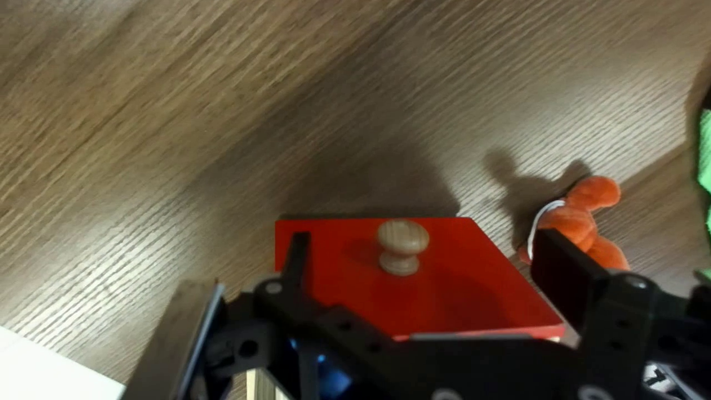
Would a person facing the camera need to reach to their left to get the orange plush toy?
yes
From the camera's view, which side of the round wooden knob faces away from the orange plush toy, left or right, so a sideways reach there won't hit the orange plush toy?
left
